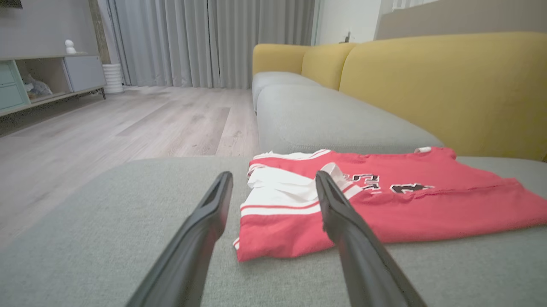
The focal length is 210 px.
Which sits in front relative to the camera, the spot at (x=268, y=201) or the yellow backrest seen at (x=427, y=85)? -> the spot at (x=268, y=201)
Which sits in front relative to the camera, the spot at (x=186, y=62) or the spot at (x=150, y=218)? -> the spot at (x=150, y=218)
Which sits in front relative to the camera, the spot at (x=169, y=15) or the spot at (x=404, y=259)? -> the spot at (x=404, y=259)
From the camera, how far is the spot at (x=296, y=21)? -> ~10.3 feet
